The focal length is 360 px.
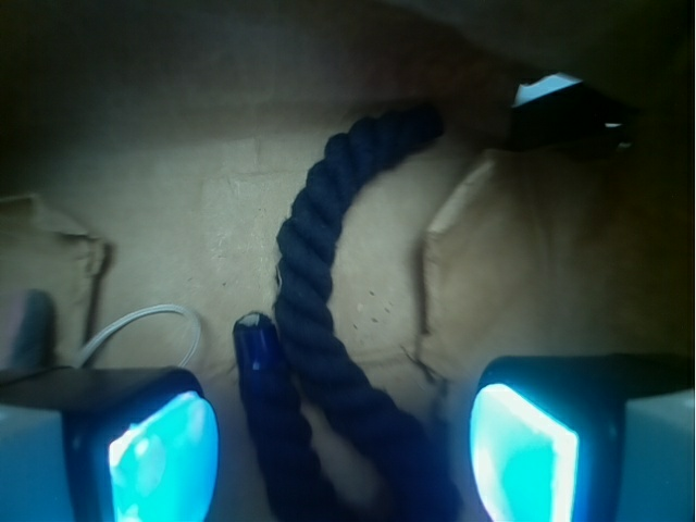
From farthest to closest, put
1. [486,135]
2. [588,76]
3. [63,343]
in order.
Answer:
[486,135]
[63,343]
[588,76]

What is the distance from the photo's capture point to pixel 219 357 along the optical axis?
107 mm

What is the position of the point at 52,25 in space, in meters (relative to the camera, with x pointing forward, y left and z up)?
(0.081, 0.071, 0.061)

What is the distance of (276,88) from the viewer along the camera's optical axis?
0.112m

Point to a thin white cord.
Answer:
(152, 310)

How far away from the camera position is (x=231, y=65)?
0.104m

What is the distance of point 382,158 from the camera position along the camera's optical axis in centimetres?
11.8

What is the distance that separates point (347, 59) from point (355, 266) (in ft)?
0.213

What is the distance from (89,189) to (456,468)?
14.4 cm

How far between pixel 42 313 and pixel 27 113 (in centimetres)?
5.9

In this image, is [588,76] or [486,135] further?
[486,135]

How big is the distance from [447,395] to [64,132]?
0.476 ft

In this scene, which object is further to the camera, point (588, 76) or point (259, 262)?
point (259, 262)

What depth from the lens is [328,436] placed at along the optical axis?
0.347 ft

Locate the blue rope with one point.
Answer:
(310, 250)

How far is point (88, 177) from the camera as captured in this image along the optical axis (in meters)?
0.107

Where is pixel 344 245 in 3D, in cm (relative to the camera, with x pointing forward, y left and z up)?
(11.9, -0.4, 0.7)

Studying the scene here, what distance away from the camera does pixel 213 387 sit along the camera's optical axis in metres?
0.105

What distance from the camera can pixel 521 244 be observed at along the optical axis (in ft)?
0.403
